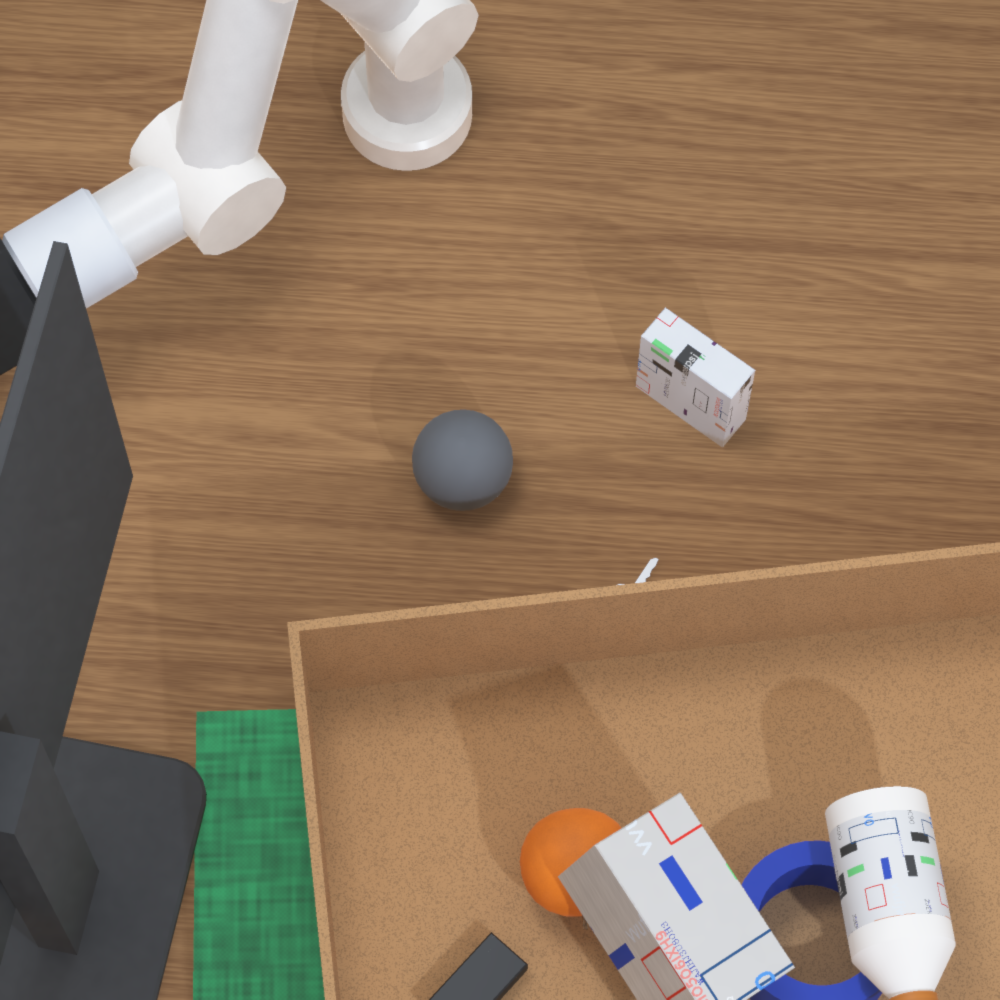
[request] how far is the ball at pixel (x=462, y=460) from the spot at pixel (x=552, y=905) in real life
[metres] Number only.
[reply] 0.30
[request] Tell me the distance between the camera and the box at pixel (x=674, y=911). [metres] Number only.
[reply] 1.77
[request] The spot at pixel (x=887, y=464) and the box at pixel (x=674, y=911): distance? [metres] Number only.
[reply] 0.40
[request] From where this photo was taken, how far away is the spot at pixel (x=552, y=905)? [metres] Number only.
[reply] 1.86
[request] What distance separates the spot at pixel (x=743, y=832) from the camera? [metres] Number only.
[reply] 1.92
